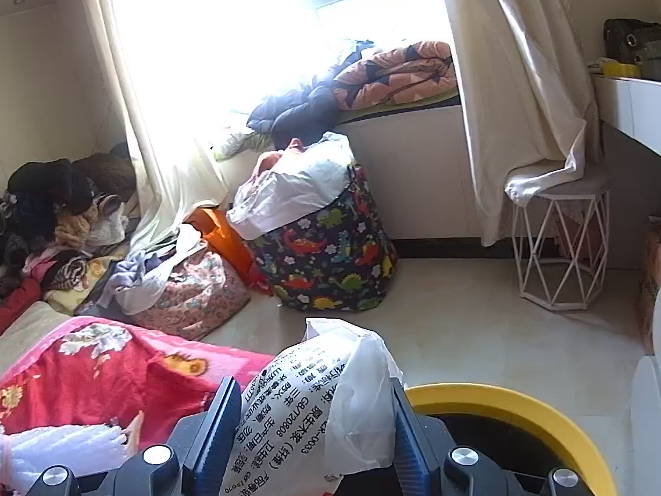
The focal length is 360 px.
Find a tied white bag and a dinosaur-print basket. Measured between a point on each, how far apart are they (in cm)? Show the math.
Tied white bag: at (318, 414), depth ≈ 9.5 cm
Dinosaur-print basket: at (334, 259), depth ≈ 121.9 cm
Offset in the image plane ≈ 18.1 cm
Depth offset = 121.9 - 9.5 = 112.4 cm
Distance = √(offset in the image plane² + depth offset²) = √(18.1² + 112.4²) = 113.8 cm
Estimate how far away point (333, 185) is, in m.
1.135
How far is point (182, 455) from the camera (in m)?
0.079
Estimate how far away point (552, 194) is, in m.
0.794
